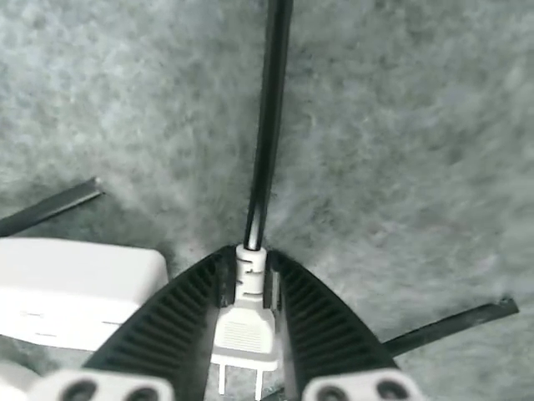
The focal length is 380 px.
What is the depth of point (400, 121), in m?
0.099
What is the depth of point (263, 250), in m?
0.113
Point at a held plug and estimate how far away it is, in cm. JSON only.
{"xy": [244, 329], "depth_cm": 11.6}
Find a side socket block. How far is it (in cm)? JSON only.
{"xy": [75, 289], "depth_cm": 9.6}
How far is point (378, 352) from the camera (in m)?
0.086
